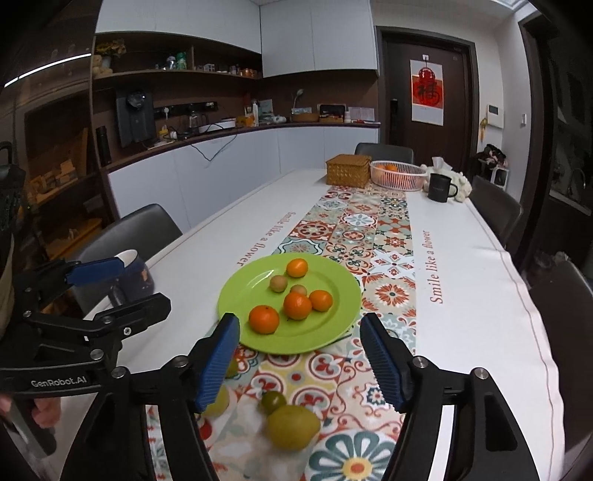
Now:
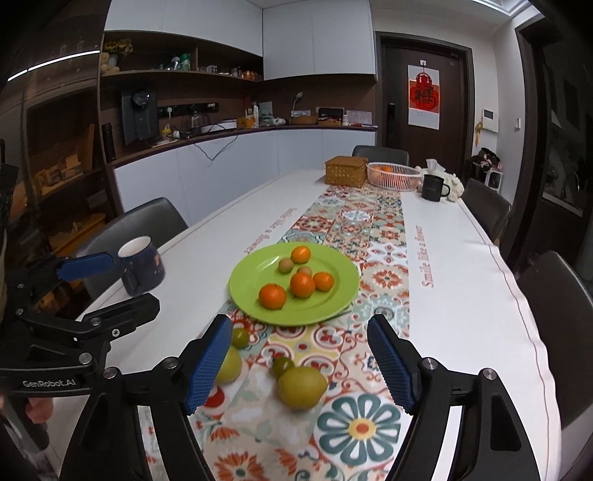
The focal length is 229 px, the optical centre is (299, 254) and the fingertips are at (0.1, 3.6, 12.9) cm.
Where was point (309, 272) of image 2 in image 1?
[304, 292]
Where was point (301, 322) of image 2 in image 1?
[295, 350]
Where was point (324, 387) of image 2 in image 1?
[317, 426]
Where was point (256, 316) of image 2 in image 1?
[246, 341]
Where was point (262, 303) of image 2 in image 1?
[253, 327]
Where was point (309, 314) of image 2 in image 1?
[304, 340]
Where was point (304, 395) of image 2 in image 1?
[295, 435]
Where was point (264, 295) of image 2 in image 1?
[254, 318]
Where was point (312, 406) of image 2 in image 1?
[303, 446]
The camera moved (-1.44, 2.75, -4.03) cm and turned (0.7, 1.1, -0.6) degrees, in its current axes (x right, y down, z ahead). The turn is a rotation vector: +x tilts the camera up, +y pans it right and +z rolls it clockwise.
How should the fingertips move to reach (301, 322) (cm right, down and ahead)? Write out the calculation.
Match in image 1: (295, 350)
Lens distortion: too large to triangulate
Depth ~ 29.3 cm
Right of the camera ~ 0.3 cm
Down from the camera ~ 8.9 cm
From the fingertips = (right, down, depth) - fingertips = (0.3, 8.9, 29.3) - (0.1, 3.6, 12.9) = (0.2, 5.3, 16.4) cm
Between the fingers? no
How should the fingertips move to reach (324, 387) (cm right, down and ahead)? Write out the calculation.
Match in image 1: (317, 426)
Lens distortion: too large to triangulate
Depth ~ 20.1 cm
Right of the camera ~ 2.5 cm
Down from the camera ~ 13.3 cm
From the fingertips = (right, down, depth) - fingertips = (2.5, 13.3, 20.1) - (0.1, 3.6, 12.9) = (2.4, 9.7, 7.2) cm
Between the fingers? no
